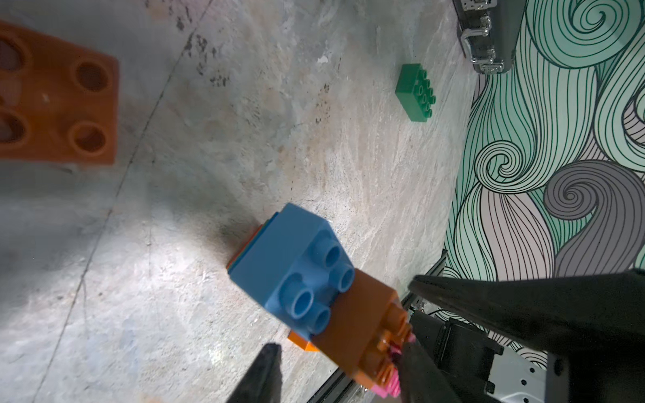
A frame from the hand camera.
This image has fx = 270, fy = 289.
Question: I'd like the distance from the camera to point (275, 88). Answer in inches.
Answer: 6.5in

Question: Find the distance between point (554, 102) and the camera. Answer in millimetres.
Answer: 563mm

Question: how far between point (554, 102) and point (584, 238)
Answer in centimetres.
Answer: 28.7cm

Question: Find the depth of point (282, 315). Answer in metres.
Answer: 0.091m

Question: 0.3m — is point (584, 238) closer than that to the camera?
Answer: No

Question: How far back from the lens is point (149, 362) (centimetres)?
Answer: 14.0cm

